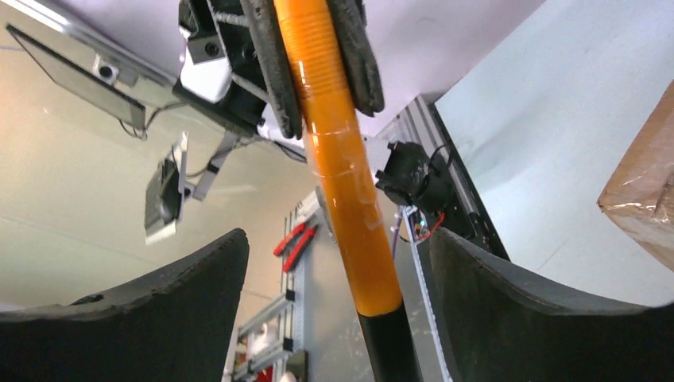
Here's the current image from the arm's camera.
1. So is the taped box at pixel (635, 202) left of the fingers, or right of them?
right
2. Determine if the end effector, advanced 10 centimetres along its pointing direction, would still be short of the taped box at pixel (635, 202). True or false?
false
